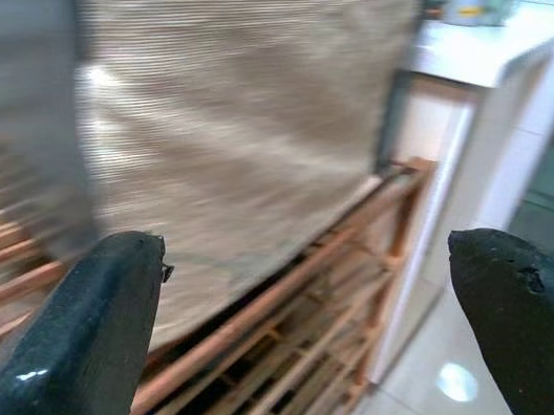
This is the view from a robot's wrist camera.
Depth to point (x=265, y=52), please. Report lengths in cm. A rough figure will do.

26 centimeters.

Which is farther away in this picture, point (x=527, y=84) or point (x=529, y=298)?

Point (x=527, y=84).

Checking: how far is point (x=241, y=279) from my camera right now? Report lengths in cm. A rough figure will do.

34 centimeters.

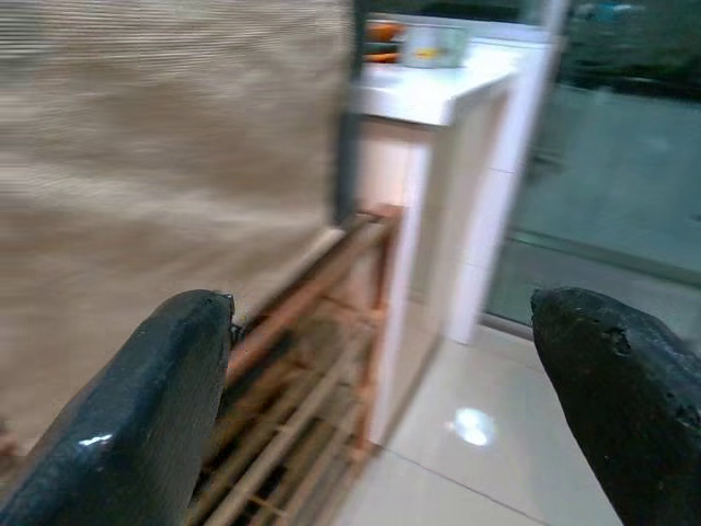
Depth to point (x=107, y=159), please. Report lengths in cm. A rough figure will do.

22 centimeters.

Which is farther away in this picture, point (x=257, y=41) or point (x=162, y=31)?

Point (x=257, y=41).

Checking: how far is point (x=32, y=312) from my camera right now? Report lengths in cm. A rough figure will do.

22 centimeters.

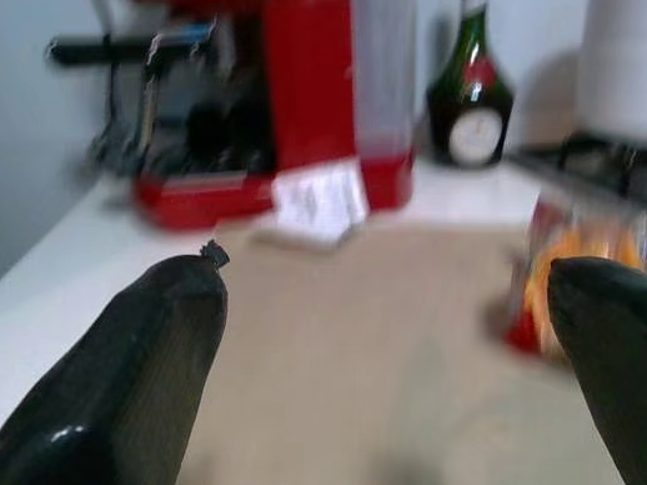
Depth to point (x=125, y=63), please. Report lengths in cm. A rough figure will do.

42 centimeters.

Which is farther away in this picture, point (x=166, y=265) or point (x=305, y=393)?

Point (x=305, y=393).

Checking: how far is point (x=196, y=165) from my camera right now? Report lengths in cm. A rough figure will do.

44 centimeters.

